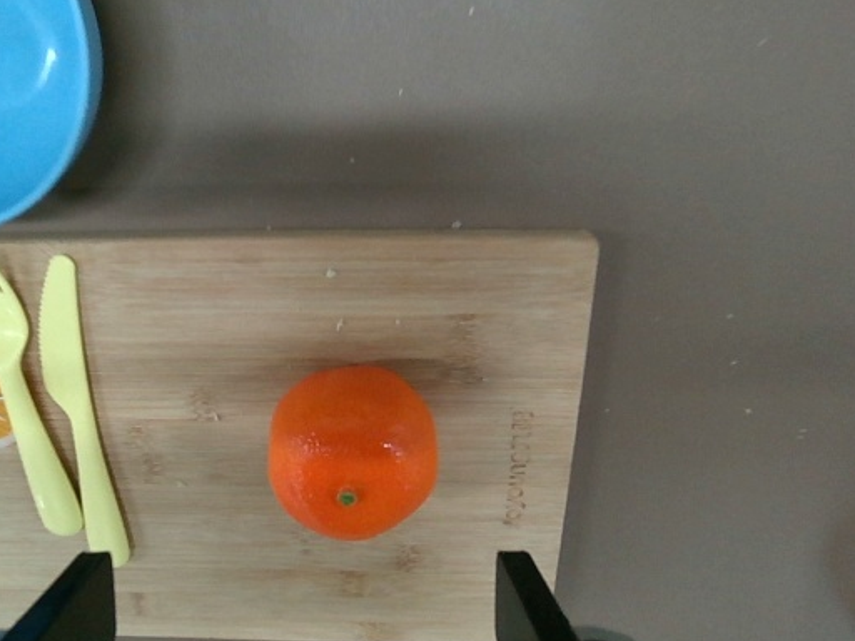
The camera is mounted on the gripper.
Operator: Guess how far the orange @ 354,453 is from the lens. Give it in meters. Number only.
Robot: 0.254
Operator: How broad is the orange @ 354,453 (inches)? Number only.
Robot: 2.8
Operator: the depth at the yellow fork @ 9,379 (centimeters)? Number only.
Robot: 30.2
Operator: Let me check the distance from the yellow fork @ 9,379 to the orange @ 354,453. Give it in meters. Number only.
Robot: 0.170
